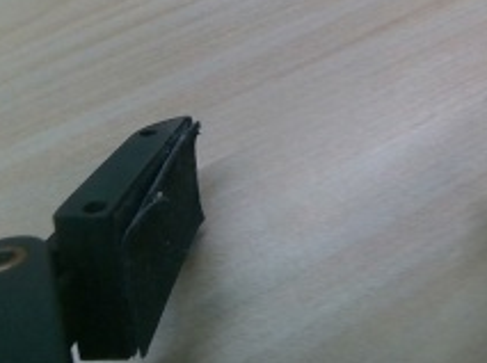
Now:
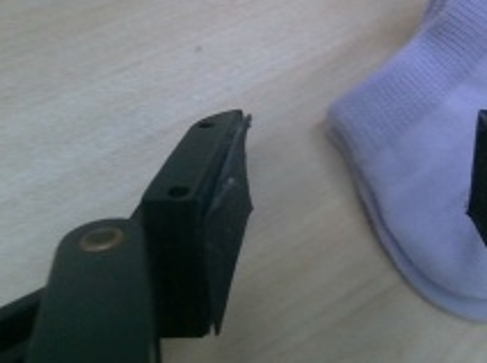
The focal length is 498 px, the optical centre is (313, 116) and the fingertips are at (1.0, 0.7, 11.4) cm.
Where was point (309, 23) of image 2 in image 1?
out of view
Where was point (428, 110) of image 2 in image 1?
out of view
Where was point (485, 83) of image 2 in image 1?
out of view
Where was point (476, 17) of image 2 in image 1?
out of view
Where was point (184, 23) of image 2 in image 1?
[468, 76]
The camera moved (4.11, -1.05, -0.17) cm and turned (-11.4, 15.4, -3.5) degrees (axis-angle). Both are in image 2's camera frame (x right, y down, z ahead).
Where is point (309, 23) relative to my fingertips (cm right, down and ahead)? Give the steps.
Match in image 1: out of view, so can't triangulate
Depth by eye ≈ 14.6 cm
Right of the camera = (x - centre x) * depth / focal length = (309 - 313) * 14.6 / 498 = -0.1 cm
Down from the camera = (y - centre y) * depth / focal length = (23 - 116) * 14.6 / 498 = -2.7 cm
From the fingertips = (right, down, depth) - fingertips = (-0.1, -2.7, 14.6) - (1.0, 0.7, 11.4) = (-1.1, -3.4, 3.2) cm
Is that point where the fingertips would close? no
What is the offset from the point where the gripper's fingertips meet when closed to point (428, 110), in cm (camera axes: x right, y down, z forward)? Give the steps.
Match in image 1: out of view, so can't triangulate
Depth by eye ≈ 13.9 cm
Right of the camera = (x - centre x) * depth / focal length = (428 - 313) * 13.9 / 498 = 3.2 cm
Down from the camera = (y - centre y) * depth / focal length = (110 - 116) * 13.9 / 498 = -0.2 cm
From the fingertips = (right, down, depth) - fingertips = (3.2, -0.2, 13.9) - (1.0, 0.7, 11.4) = (2.2, -0.9, 2.5) cm
Is that point where the fingertips would close? no
